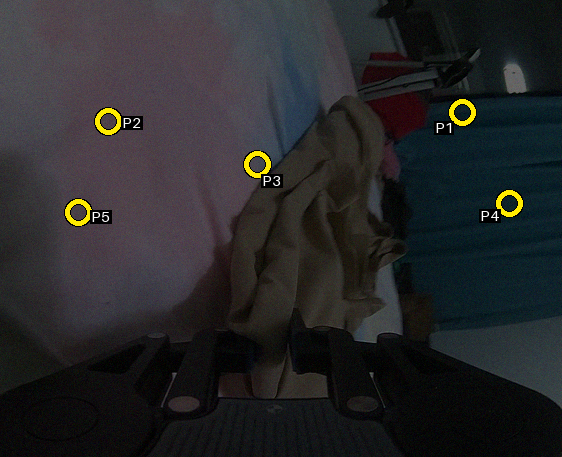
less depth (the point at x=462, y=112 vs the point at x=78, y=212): the point at x=78, y=212
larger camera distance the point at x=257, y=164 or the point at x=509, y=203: the point at x=509, y=203
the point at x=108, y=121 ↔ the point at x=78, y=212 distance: 4cm
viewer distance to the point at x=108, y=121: 10cm
